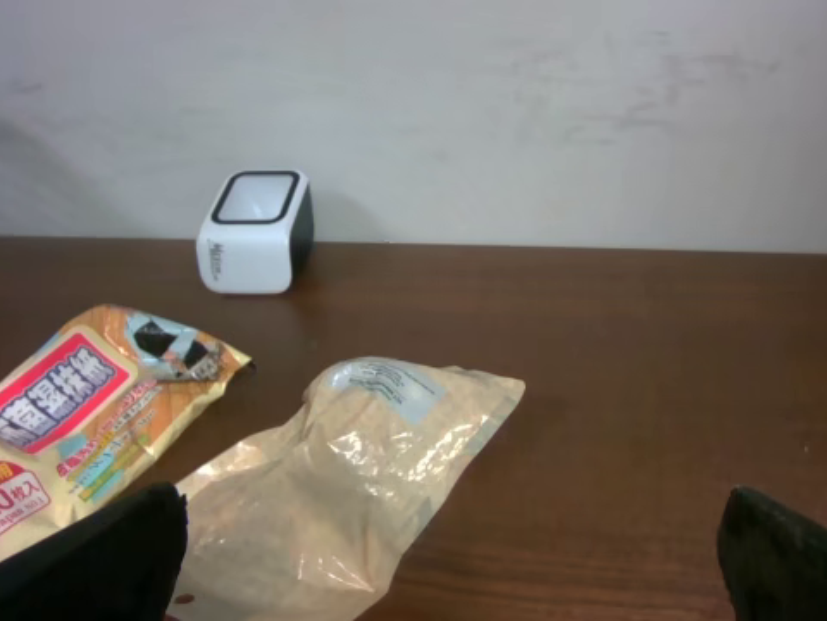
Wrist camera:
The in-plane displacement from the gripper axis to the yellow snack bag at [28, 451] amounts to 23.1 cm left and 12.5 cm down.
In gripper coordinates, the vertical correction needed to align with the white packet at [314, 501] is 13.8 cm down.
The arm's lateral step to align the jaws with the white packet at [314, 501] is 7.1 cm left.
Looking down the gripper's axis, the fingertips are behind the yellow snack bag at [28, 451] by 16.8 cm.
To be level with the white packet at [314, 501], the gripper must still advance 14.8 cm.
